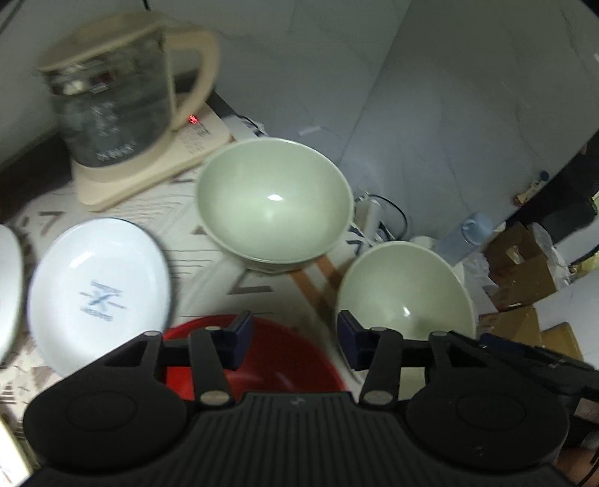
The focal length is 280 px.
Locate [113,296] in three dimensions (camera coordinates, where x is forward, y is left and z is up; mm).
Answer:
(239, 190, -49)

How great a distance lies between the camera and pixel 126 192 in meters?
0.284

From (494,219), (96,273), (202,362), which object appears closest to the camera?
(202,362)

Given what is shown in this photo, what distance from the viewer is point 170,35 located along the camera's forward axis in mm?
203

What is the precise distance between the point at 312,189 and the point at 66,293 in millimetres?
304

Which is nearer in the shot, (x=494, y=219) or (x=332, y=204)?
(x=332, y=204)

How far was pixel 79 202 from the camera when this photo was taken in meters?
0.276

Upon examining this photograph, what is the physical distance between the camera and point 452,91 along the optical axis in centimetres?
57.6

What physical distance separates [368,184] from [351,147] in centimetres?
16.6

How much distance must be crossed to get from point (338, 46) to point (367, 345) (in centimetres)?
68.7

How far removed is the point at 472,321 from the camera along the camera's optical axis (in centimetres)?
23.2

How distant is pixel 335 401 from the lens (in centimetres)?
5.8

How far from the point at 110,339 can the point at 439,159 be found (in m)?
0.876

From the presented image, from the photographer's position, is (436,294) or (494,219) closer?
(436,294)

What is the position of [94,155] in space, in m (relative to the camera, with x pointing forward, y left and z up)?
(0.234, 0.223, 0.103)

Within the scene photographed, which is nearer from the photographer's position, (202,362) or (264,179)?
(202,362)

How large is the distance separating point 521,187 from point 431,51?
440mm

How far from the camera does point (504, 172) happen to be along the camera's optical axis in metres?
0.571

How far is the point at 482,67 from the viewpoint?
0.464m

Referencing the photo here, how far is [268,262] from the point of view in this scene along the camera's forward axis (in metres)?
0.216

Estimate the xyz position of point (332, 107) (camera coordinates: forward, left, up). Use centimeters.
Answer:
(74.9, -10.6, 42.3)

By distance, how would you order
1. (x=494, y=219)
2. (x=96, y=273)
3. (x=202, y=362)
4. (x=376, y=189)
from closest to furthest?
1. (x=202, y=362)
2. (x=96, y=273)
3. (x=494, y=219)
4. (x=376, y=189)

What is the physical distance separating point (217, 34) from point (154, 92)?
0.230m
